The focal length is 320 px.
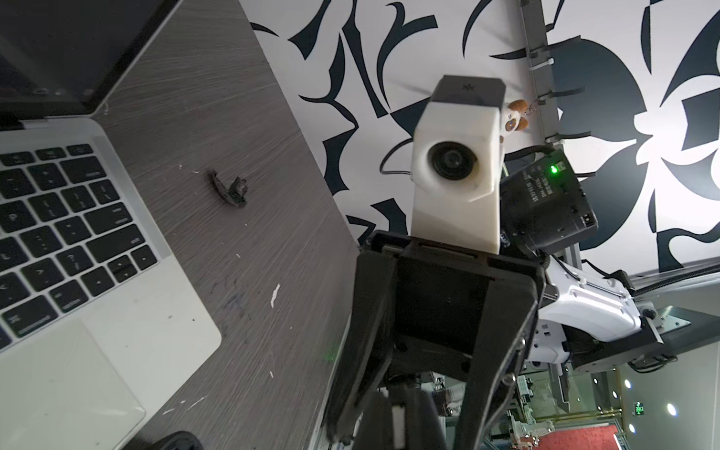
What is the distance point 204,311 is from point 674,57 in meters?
0.791

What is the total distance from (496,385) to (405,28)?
2.037 ft

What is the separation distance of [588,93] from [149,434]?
0.755 m

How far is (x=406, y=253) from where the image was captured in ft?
0.531

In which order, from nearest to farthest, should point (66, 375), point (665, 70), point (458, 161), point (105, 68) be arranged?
point (458, 161), point (66, 375), point (105, 68), point (665, 70)

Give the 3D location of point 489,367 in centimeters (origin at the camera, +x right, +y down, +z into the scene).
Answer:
(5.0, 5.1, 11.6)

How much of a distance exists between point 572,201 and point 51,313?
13.42 inches

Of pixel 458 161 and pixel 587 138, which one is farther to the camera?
pixel 587 138

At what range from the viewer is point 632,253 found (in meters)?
0.651

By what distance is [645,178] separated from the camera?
0.584 metres

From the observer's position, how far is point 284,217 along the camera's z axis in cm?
51.0

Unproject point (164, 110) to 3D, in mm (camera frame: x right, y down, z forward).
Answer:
(-203, -113, 365)

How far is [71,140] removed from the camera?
0.892 ft

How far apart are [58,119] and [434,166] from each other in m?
0.295

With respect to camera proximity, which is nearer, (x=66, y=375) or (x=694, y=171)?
(x=66, y=375)

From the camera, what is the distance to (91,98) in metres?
0.273

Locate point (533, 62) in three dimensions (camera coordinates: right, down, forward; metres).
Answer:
(0.313, -0.273, 0.550)

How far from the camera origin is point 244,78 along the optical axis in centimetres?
51.8

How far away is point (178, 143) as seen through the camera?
368 mm

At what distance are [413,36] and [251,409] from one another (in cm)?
60.6

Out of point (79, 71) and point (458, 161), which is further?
point (79, 71)

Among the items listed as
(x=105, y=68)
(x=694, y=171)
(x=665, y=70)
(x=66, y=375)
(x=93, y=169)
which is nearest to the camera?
(x=66, y=375)

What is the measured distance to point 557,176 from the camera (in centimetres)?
18.7
